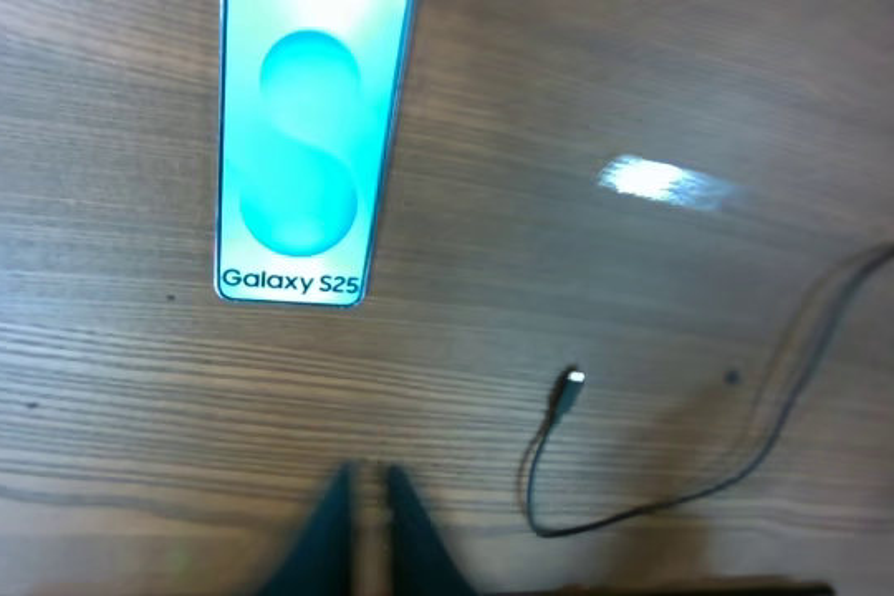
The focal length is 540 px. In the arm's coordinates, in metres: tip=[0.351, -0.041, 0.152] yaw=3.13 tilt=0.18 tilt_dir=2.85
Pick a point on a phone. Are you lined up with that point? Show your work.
Phone: at (313, 52)
Spot straight below the gripper: (314, 198)
Offset right in the picture ≈ 0.002 m
Offset up in the picture ≈ 0.058 m
Picture right, in the arm's axes = (cos(yaw), sin(yaw)) = (cos(3.13), sin(3.13)) = (-1.000, 0.012)
Picture up, in the arm's axes = (-sin(yaw), cos(yaw)) = (-0.012, -1.000)
Move = offset right · picture right + offset up · picture up = 0.002 · (-1.000, 0.012) + 0.058 · (-0.012, -1.000) = (-0.003, -0.058) m
New position = tip + move = (0.351, -0.041) + (-0.003, -0.058) = (0.348, -0.099) m
Distance to move = √((-0.003)² + (-0.058)²) = 0.058 m
Lined up (within 0.02 m)? 0.058 ≥ 0.02, so no
